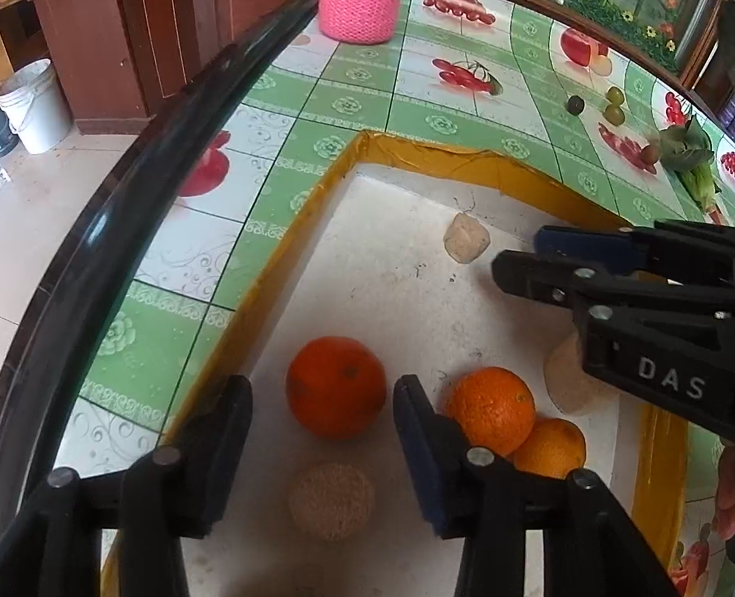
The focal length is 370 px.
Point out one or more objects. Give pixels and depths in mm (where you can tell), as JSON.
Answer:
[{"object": "orange", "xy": [335, 386], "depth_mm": 115}, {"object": "leafy vegetable", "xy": [690, 156]}]

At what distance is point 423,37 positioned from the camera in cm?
32.7

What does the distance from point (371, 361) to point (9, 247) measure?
149.3 centimetres

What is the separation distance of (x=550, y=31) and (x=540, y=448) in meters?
0.512

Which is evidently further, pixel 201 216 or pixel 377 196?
pixel 377 196

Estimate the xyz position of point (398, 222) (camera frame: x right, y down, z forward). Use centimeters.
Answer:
(1.6, -3.8, 18.7)

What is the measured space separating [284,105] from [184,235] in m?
0.123

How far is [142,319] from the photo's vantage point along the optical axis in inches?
5.51

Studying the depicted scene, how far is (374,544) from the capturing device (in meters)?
0.117

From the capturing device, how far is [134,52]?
0.871m

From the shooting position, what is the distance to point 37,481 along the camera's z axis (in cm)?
9.1

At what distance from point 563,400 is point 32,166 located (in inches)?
73.57

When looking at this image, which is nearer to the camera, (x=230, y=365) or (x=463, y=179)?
(x=230, y=365)

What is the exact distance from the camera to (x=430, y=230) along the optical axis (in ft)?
0.618

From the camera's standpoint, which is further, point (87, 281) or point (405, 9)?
point (405, 9)

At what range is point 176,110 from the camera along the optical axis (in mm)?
205

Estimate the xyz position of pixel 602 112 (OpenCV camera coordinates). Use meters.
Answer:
(0.287, -0.214, 0.335)

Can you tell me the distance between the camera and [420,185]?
192mm
